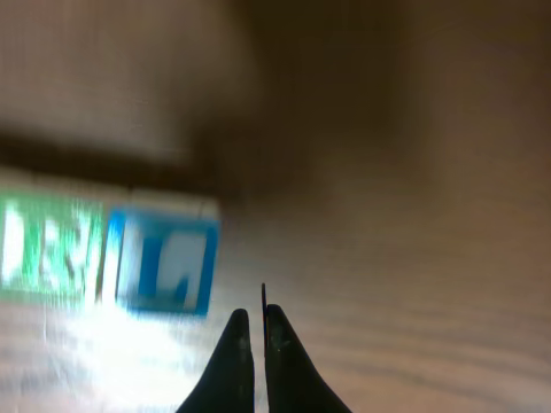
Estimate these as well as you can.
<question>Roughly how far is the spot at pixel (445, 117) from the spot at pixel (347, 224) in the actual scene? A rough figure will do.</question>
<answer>2 inches</answer>
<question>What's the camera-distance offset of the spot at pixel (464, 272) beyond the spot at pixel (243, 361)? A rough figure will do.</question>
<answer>3 inches</answer>
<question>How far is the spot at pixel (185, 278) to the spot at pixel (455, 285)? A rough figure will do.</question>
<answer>4 inches</answer>
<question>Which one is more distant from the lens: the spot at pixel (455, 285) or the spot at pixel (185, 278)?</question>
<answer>the spot at pixel (455, 285)</answer>
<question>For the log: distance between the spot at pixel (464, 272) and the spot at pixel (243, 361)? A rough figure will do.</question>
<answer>5 inches</answer>
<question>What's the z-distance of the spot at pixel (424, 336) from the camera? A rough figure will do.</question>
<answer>6 inches</answer>
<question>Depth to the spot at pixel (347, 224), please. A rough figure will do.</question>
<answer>5 inches</answer>
